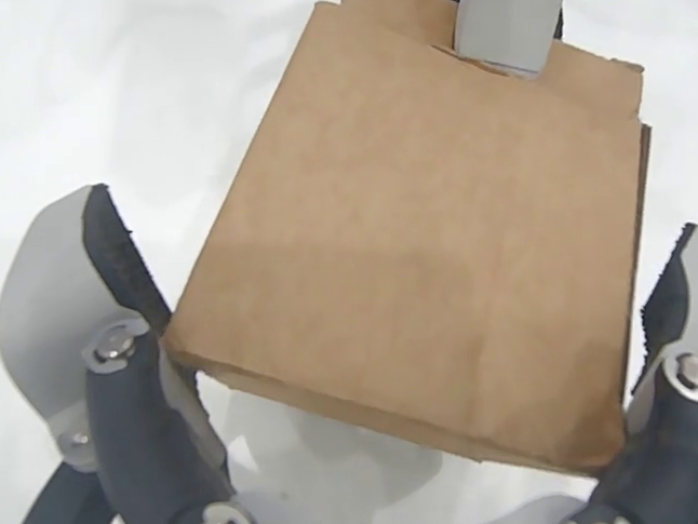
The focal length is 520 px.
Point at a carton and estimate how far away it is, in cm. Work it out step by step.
Pixel: (424, 229)
Edges: (246, 156), (631, 299)
Span in the image = √((631 − 246)² + (299 − 156)²) = 411 px
Real span ≈ 8.1 cm
Depth = focal length × real span ÷ span in the image = 520 × 8.1 ÷ 411 = 10.2 cm
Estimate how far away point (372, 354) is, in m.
0.088
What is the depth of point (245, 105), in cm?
19.0
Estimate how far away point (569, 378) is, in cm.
9.4
